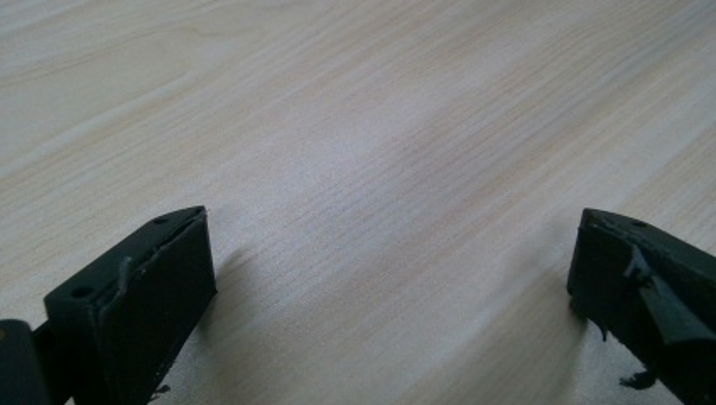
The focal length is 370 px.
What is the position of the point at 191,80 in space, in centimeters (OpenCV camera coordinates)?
(-6.1, -4.5, 13.4)

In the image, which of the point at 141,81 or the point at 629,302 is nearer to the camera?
the point at 629,302

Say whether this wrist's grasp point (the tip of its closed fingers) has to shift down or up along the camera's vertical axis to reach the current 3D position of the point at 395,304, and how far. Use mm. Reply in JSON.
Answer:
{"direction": "down", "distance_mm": 20}

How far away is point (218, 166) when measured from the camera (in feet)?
0.388

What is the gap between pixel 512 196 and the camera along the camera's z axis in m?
0.113

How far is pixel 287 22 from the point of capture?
0.480 feet

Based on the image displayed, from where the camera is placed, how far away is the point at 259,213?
111 mm

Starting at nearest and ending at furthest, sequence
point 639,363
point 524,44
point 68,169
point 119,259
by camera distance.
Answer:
point 119,259 < point 639,363 < point 68,169 < point 524,44

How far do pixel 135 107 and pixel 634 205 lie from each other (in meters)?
0.167

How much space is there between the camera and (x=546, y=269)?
0.341 feet

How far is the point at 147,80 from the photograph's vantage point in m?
0.134

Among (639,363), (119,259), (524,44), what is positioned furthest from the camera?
(524,44)

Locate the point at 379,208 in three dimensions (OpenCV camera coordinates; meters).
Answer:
(0.006, 0.002, 0.111)

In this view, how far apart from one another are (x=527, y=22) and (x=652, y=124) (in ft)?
0.198

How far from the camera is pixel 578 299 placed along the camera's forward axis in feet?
0.293

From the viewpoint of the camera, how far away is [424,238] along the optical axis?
10.7 centimetres

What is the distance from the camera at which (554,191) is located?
0.114 meters

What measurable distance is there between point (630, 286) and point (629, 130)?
0.253 feet

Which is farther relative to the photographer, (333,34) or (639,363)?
(333,34)

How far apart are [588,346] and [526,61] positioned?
0.100m

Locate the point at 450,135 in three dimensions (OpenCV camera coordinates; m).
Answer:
(0.031, -0.022, 0.123)

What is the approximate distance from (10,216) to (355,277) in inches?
4.18

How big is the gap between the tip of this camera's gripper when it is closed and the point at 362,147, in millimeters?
28

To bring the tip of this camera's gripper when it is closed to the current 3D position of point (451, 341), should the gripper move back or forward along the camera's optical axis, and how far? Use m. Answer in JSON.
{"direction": "back", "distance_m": 0.018}

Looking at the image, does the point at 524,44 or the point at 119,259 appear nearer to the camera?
the point at 119,259

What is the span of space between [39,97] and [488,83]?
6.36 inches

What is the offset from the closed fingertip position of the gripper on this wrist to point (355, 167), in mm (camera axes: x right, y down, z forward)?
(-10, -19, 4)
